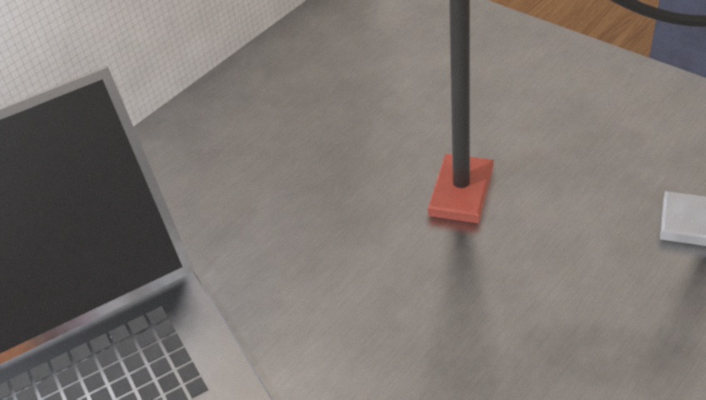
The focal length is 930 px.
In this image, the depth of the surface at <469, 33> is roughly eighty-two centimetres.
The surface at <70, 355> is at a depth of eighty-five centimetres.
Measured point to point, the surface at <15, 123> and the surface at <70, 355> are twenty-two centimetres apart.
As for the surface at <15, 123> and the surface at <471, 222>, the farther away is the surface at <471, 222>.
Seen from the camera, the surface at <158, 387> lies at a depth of eighty-two centimetres.
